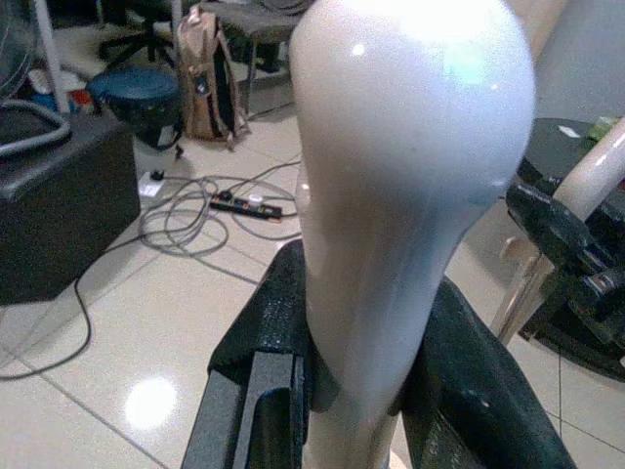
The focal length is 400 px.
For point (346, 396) versus point (578, 386), closer to the camera is point (346, 396).
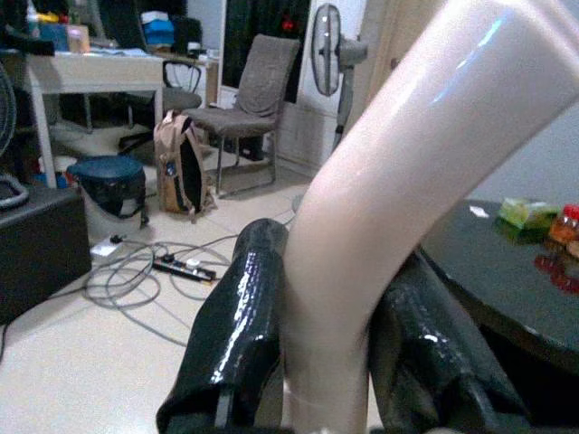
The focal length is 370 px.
For point (298, 306) versus point (555, 353), closer to the camera is point (298, 306).
